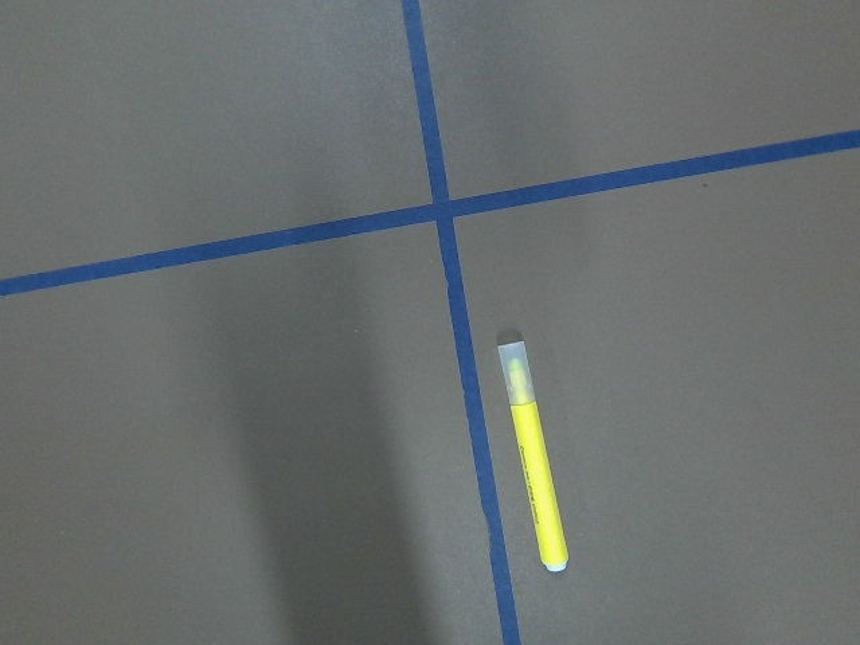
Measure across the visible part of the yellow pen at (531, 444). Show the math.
Actual size ≈ 13.5 cm
Endpoints: (510, 342), (557, 571)
Apparent size = √((557 - 510)² + (571 - 342)²) = 234 px
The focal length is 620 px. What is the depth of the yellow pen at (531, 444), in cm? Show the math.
Distance = focal length · actual size / apparent size = 620 · 13.5 / 234 = 35.8 cm
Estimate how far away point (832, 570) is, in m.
0.359
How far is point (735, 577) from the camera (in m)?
0.362
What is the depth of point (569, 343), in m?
0.367
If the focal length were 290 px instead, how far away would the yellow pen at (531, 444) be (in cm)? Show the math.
Distance = focal length · actual size / apparent size = 290 · 13.5 / 234 = 16.7 cm
